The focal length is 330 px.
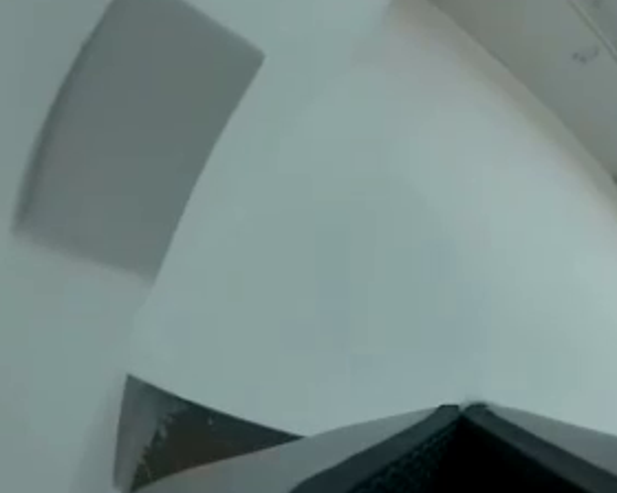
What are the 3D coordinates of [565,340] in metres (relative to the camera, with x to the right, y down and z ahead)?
(0.544, 0.223, 0.566)

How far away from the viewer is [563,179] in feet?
3.229

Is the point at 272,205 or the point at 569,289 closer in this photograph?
the point at 272,205

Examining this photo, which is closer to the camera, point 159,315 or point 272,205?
point 159,315

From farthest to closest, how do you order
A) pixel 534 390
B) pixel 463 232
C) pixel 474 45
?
1. pixel 474 45
2. pixel 463 232
3. pixel 534 390

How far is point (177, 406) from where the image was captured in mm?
456

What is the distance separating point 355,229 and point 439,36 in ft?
3.486

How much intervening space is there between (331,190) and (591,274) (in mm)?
866

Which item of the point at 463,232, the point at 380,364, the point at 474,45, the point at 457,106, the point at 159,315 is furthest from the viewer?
the point at 474,45

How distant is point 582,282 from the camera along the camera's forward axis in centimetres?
71.3

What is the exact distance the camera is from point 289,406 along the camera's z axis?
359mm

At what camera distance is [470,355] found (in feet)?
1.527

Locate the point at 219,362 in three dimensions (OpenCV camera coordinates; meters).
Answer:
(-0.096, 0.118, 0.359)

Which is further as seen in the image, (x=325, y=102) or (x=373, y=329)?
(x=325, y=102)

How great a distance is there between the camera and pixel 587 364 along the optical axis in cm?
55.6

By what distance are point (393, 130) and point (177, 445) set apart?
656 mm

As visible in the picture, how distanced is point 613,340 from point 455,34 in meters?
1.379

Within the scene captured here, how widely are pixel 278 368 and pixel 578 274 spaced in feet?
2.806

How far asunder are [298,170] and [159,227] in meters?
0.258

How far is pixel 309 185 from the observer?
0.509 metres

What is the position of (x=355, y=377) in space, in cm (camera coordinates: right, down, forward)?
(5.0, 16.0, 39.7)

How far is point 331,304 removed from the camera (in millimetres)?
433

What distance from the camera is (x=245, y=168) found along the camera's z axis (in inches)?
18.93
